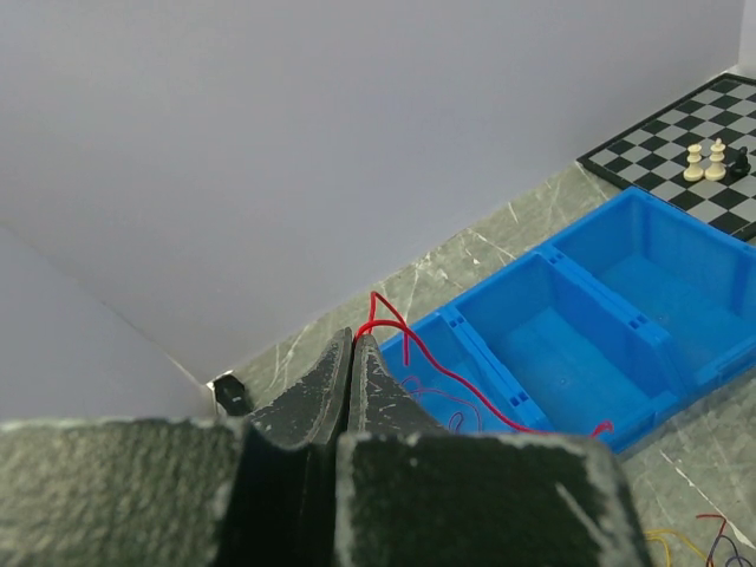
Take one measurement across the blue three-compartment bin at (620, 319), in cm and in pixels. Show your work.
Real size ≈ 25.1 cm
Edge pixels: (552, 238), (666, 419)
Apparent size = √((666 − 552)² + (419 − 238)²) = 214 px
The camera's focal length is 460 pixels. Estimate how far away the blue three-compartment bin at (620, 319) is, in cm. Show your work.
Distance from the camera = focal length × real size / apparent size = 460 × 25.1 / 214 = 54.0 cm
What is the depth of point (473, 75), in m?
0.713
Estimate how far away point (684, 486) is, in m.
0.471
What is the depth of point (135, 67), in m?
0.569
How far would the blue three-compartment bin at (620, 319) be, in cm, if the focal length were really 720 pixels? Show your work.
Distance from the camera = focal length × real size / apparent size = 720 × 25.1 / 214 = 84.4 cm
